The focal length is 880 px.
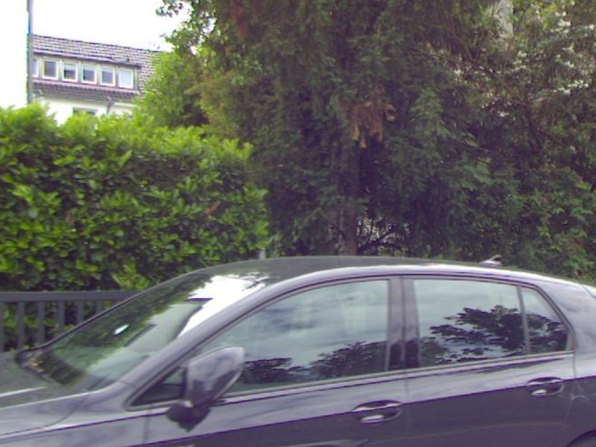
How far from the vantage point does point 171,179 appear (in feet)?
22.9

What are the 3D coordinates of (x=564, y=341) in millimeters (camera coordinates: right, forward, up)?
(1299, 4171, -553)

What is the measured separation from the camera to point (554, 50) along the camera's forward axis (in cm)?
822

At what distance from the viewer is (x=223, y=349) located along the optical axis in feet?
10.8

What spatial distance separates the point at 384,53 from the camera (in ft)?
23.0

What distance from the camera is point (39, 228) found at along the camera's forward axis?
21.6 feet

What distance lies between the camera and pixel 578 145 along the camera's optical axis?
9.17m

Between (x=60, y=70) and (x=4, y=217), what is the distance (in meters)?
41.1

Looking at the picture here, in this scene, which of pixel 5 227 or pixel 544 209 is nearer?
pixel 5 227

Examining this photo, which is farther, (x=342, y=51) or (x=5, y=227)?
(x=342, y=51)

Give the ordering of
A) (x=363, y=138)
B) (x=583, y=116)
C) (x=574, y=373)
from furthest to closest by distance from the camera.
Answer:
(x=583, y=116), (x=363, y=138), (x=574, y=373)

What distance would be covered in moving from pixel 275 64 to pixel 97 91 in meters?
39.9

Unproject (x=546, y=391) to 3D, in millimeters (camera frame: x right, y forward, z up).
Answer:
(1140, 3928, -737)

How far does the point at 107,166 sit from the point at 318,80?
5.75 feet

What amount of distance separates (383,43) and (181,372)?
4.34 m

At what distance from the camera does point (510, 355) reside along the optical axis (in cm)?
402

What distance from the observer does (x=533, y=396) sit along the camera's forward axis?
391cm

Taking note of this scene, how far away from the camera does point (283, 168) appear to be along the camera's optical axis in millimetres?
7444

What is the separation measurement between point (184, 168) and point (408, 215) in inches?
95.0

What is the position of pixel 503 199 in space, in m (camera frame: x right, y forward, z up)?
(2.08, 8.75, 0.24)

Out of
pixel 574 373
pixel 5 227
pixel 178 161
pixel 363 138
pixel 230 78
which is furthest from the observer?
pixel 230 78

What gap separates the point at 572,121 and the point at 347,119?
3139mm

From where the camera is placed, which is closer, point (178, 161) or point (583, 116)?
point (178, 161)
